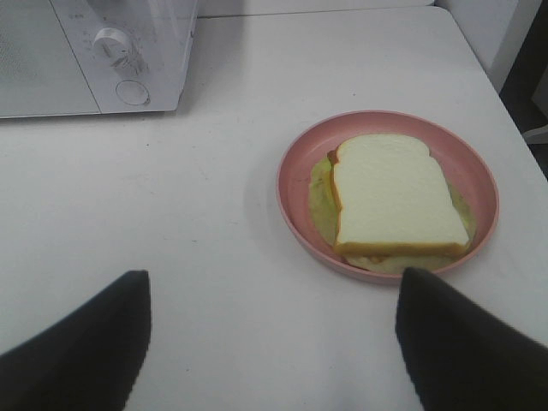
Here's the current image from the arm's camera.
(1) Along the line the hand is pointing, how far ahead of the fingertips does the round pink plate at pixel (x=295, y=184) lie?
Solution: Close to 31.5cm.
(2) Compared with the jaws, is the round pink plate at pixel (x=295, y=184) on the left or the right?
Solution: Right, I think.
